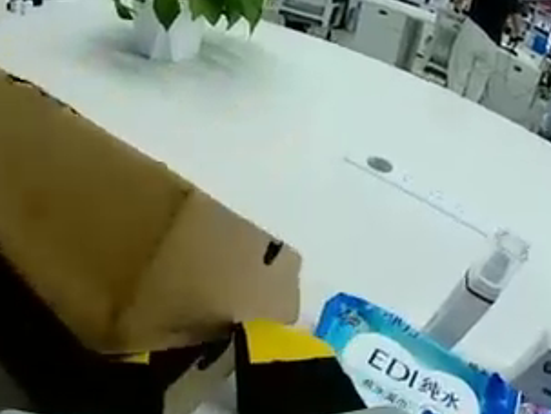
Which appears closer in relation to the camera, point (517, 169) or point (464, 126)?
point (517, 169)

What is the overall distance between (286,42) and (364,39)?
90.65 inches

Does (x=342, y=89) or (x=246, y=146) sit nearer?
(x=246, y=146)

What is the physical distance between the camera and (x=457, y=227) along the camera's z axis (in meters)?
0.439

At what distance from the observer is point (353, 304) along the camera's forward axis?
26.7cm

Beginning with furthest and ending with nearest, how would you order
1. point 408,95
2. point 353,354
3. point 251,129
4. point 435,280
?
point 408,95
point 251,129
point 435,280
point 353,354

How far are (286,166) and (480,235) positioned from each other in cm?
26.6

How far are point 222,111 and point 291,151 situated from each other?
0.130 m

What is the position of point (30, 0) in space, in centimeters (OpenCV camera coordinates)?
(-77.8, -66.4, 91.9)

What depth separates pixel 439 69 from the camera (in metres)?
2.641

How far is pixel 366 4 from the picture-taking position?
275.9cm

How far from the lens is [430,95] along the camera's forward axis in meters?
0.841

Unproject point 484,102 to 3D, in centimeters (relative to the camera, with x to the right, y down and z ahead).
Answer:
(161.7, -70.7, 251.6)

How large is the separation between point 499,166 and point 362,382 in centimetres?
55.9

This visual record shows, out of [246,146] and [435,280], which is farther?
[246,146]

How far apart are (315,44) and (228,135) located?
63.6 cm

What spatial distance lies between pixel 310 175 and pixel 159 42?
41.2 centimetres

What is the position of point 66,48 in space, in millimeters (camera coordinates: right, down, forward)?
(-422, -323, 650)

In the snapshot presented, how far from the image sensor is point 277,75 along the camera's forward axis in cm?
71.7

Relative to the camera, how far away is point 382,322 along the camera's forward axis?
261 millimetres

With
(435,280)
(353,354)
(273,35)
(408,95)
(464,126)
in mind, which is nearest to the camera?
(353,354)

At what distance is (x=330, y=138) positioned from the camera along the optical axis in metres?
0.547

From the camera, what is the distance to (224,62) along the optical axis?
0.716m
